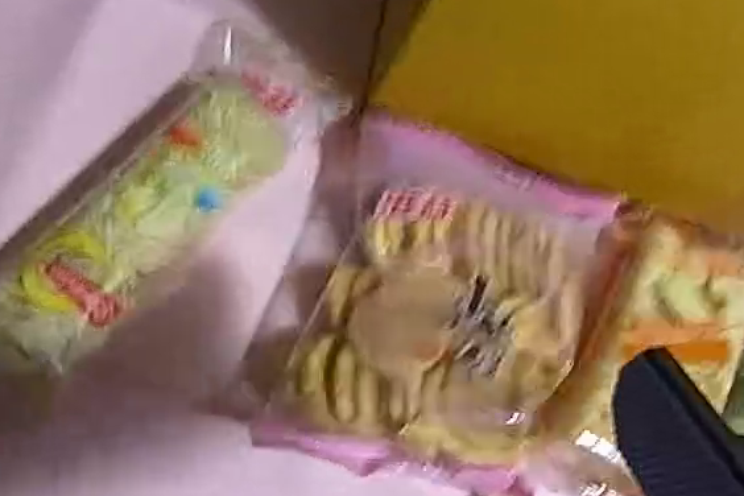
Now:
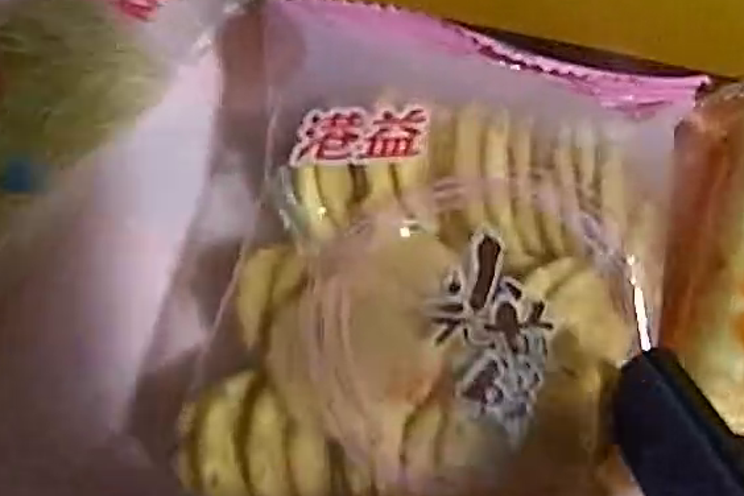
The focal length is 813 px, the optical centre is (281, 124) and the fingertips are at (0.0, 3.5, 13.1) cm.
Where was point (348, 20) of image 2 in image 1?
[414, 133]
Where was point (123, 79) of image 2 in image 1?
[269, 150]
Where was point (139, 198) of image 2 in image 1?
[262, 228]
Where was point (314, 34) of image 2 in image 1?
[394, 140]
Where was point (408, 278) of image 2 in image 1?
[432, 293]
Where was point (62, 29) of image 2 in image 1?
[239, 113]
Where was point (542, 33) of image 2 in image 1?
[529, 158]
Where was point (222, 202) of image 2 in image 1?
[313, 238]
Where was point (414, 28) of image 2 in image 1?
[451, 144]
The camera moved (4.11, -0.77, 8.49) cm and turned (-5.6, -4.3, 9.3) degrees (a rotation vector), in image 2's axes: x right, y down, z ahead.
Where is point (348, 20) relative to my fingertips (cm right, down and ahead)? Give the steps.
Match in image 1: (414, 133)
Lens distortion: small
Without the rotation = (414, 133) rotated by (5.6, 4.3, -9.3) degrees = (471, 26)
Parallax in x = 471 - 348 = 123 px
Pixels from centre = 471 - 281 = 190 px
Depth = (focal length * move right - pixels from centre * move ahead) / parallax = (813 * 4.11 - 190 * 8.49) / 123 = (3341.43 - 1613.1) / 123 = 1728.33 / 123 = 14.1 cm
Right of the camera = (x - centre x) * depth / focal length = (348 - 281) * 14.1 / 813 = 1.2 cm
Down from the camera = (y - centre y) * depth / focal length = (20 - 124) * 14.1 / 813 = -1.8 cm
Offset = (right, down, depth) - fingertips = (1.2, -1.8, 14.1) - (0.0, 3.5, 13.1) = (1.2, -5.3, 1.0) cm
Between the fingers? no
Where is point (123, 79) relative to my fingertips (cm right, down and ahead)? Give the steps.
Match in image 1: (269, 150)
Lens distortion: small
Without the rotation = (269, 150) rotated by (5.6, 4.3, -9.3) degrees = (328, 67)
Parallax in x = 328 - 123 = 205 px
Pixels from centre = 328 - 281 = 47 px
Depth = (focal length * move right - pixels from centre * move ahead) / parallax = (813 * 4.11 - 47 * 8.49) / 205 = (3341.43 - 399.03) / 205 = 2942.4 / 205 = 14.4 cm
Right of the camera = (x - centre x) * depth / focal length = (123 - 281) * 14.4 / 813 = -2.8 cm
Down from the camera = (y - centre y) * depth / focal length = (79 - 124) * 14.4 / 813 = -0.8 cm
Offset = (right, down, depth) - fingertips = (-2.8, -0.8, 14.4) - (0.0, 3.5, 13.1) = (-2.8, -4.3, 1.3) cm
Between the fingers? no
